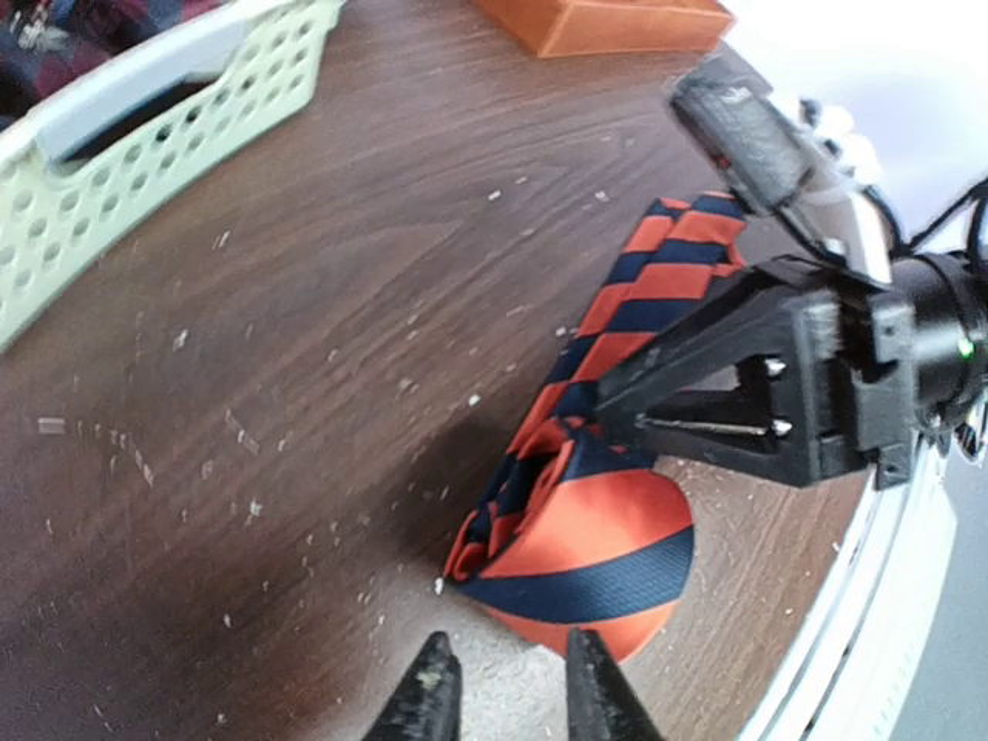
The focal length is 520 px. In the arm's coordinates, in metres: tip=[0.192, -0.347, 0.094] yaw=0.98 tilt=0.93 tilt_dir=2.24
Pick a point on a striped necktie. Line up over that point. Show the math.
Striped necktie: pixel (575, 539)
Spot straight below the gripper: (427, 631)
Error right in the picture ≈ 0.028 m
Error up in the picture ≈ 0.027 m
Picture right, in the arm's axes = (cos(yaw), sin(yaw)) = (cos(0.98), sin(0.98)) = (0.557, 0.830)
Picture up, in the arm's axes = (-sin(yaw), cos(yaw)) = (-0.830, 0.557)
Move = error right * picture right + error up * picture up = 0.028 * (0.557, 0.830) + 0.027 * (-0.830, 0.557) = (-0.007, 0.038) m
Target = tip + move = (0.192, -0.347) + (-0.007, 0.038) = (0.185, -0.309) m
Distance to move = sqrt((-0.007)^2 + 0.038^2) = 0.039 m
Already lined up (within 0.02 m)? 0.039 >= 0.02, so no
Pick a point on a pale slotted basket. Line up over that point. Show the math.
Pale slotted basket: pixel (213, 42)
Spot straight below the gripper: (427, 631)
Error right in the picture ≈ -0.106 m
Error up in the picture ≈ 0.163 m
Picture right, in the arm's axes = (cos(yaw), sin(yaw)) = (cos(0.98), sin(0.98)) = (0.557, 0.830)
Picture up, in the arm's axes = (-sin(yaw), cos(yaw)) = (-0.830, 0.557)
Move = error right * picture right + error up * picture up = -0.106 * (0.557, 0.830) + 0.163 * (-0.830, 0.557) = (-0.194, 0.003) m
Target = tip + move = (0.192, -0.347) + (-0.194, 0.003) = (-0.002, -0.344) m
Distance to move = sqrt((-0.194)^2 + 0.003^2) = 0.194 m
Already lined up (within 0.02 m)? 0.194 >= 0.02, so no
